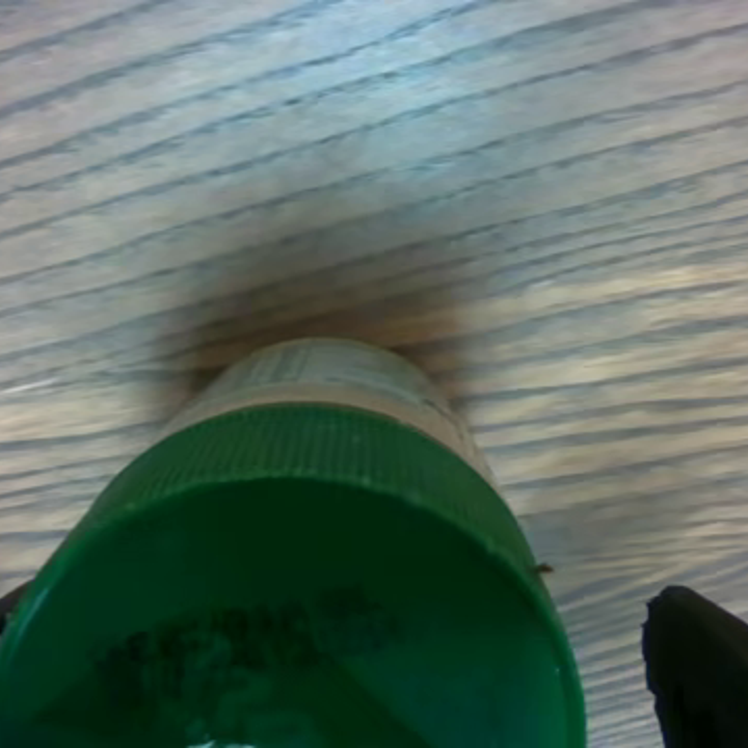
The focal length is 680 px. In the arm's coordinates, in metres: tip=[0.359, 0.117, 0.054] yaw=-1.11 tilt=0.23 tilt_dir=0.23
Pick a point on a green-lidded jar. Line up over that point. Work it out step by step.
Green-lidded jar: pixel (289, 601)
Going straight down, the gripper lands at: (365, 469)
Offset right in the image ≈ -0.010 m
Offset up in the image ≈ 0.020 m (measured parallel to the ground, though from here the point appears below the landing spot)
Image right, in the arm's axes = (cos(yaw), sin(yaw)) = (cos(-1.11), sin(-1.11)) = (0.445, -0.896)
Image up, in the arm's axes = (-sin(yaw), cos(yaw)) = (0.896, 0.445)
Move = offset right × image right + offset up × image up = -0.010 × (0.445, -0.896) + 0.020 × (0.896, 0.445) = (0.013, 0.018) m
New position = tip + move = (0.359, 0.117) + (0.013, 0.018) = (0.372, 0.135) m
Length of the move = √(0.013² + 0.018²) = 0.022 m
Lined up to begin with (within 0.02 m)? 0.022 ≥ 0.02, so no
